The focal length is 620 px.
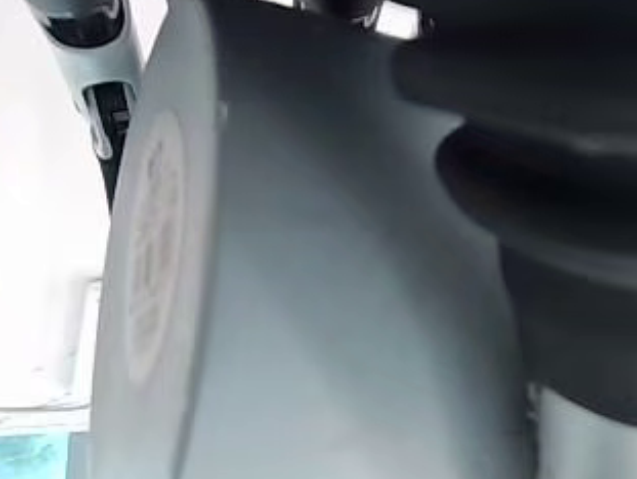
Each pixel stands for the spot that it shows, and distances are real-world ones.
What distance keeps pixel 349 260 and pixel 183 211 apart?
0.022 meters

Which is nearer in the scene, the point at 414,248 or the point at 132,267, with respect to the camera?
the point at 414,248

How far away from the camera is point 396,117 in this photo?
0.078 meters

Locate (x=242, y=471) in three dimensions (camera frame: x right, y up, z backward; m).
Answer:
(-0.008, -0.025, -0.069)

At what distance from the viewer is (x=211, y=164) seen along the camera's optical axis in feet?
0.233

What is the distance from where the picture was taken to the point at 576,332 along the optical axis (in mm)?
63

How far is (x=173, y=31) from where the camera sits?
9.0 cm

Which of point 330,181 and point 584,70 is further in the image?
point 330,181

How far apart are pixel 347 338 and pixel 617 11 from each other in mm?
42

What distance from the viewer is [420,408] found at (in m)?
0.073

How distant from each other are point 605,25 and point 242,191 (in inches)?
1.58

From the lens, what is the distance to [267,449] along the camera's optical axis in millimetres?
69

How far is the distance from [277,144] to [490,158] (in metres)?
0.024

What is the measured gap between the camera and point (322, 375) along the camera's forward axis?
70 millimetres

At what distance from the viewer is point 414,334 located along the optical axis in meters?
0.072

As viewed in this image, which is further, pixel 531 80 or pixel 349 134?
pixel 349 134

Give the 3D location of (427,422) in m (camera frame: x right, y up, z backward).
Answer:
(0.013, -0.021, -0.073)

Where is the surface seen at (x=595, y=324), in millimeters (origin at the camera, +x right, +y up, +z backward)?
(27, -8, -61)

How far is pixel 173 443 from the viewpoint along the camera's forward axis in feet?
0.227

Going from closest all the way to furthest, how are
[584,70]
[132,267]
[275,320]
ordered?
[584,70], [275,320], [132,267]

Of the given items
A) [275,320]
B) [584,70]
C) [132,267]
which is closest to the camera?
[584,70]

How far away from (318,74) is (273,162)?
0.014 metres

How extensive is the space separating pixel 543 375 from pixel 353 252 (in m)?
0.026
